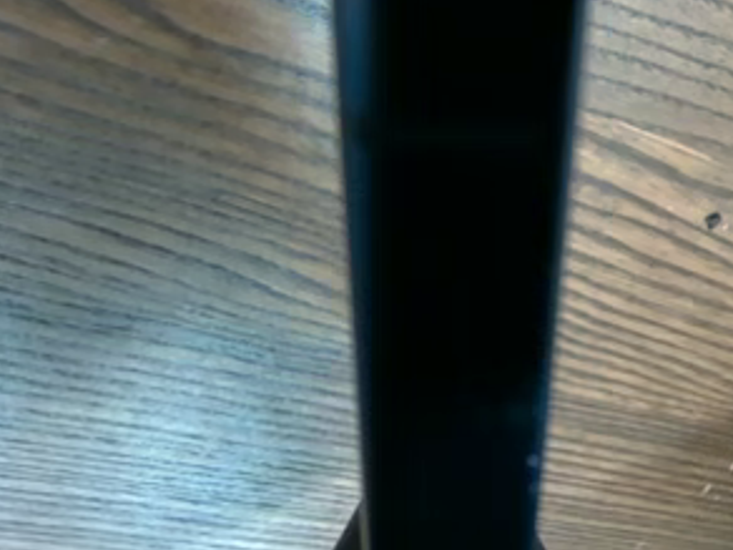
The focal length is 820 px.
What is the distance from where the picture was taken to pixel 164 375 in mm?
188

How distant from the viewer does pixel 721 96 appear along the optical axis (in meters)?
0.19

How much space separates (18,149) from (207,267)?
0.140 feet

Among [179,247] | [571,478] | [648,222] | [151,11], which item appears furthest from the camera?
[571,478]

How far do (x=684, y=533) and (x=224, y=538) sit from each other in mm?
145

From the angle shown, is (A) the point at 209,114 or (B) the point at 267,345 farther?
(B) the point at 267,345

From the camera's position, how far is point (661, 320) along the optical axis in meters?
0.21

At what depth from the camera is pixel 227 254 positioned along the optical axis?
0.587 ft

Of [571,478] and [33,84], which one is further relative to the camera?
[571,478]

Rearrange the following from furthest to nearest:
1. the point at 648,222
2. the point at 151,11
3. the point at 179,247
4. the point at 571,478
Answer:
the point at 571,478, the point at 648,222, the point at 179,247, the point at 151,11

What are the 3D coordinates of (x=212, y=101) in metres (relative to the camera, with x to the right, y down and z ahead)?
(-0.030, -0.034, 0.164)

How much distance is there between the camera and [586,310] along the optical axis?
207mm

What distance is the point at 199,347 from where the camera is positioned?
0.614ft

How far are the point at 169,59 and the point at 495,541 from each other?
126mm

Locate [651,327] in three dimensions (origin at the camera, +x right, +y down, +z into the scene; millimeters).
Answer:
(77, 14, 215)

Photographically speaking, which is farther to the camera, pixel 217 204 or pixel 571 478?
pixel 571 478

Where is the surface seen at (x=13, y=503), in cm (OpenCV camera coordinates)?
(-7.9, 5.1, 19.4)

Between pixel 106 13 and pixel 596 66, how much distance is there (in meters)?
0.10

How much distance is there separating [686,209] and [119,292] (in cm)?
13.6

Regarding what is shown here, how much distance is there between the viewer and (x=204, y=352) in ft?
0.62

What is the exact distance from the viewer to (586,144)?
7.33 inches

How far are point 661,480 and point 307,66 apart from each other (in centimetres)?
16.6

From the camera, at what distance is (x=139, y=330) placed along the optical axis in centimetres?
18.2
